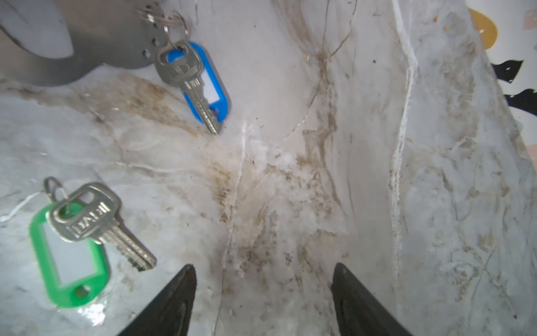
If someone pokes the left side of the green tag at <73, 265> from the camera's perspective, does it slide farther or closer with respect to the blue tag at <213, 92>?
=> Closer
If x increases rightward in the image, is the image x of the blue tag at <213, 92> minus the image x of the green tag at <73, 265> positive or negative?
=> Positive
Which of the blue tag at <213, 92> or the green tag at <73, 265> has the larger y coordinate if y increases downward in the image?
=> The green tag
